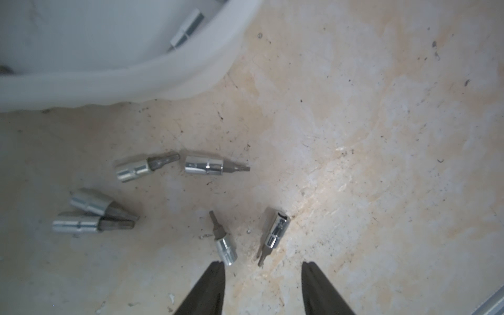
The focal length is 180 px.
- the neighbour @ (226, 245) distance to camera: 0.112 m
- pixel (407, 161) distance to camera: 0.126 m
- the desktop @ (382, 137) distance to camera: 0.120 m
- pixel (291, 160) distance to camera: 0.115 m
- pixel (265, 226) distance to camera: 0.120 m
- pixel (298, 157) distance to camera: 0.115 m
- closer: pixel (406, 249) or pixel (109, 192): pixel (109, 192)
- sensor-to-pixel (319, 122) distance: 0.114 m
